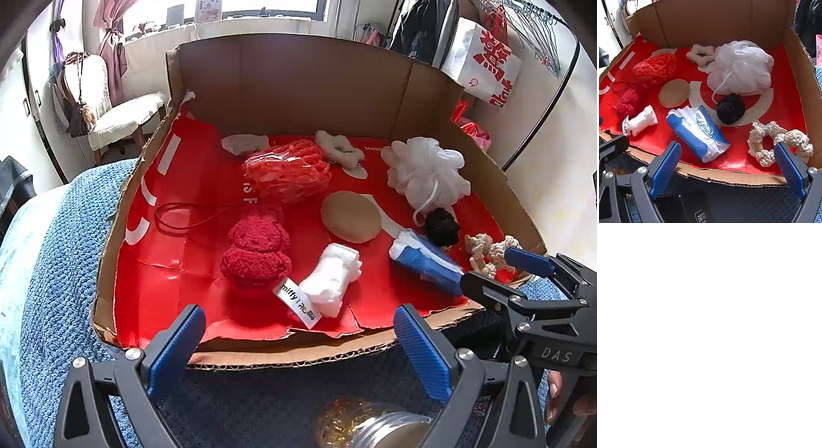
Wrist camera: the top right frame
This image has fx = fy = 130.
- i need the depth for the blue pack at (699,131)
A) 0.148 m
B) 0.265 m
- A)
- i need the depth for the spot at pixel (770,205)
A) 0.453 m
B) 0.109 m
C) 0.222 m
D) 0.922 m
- B)
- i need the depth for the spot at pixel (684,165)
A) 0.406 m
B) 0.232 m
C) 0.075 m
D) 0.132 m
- D)
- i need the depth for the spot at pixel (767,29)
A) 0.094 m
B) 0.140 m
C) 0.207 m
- C)
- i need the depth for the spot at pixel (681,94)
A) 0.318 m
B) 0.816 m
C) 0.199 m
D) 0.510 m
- C)
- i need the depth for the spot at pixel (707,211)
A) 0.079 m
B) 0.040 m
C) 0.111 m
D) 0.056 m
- C)
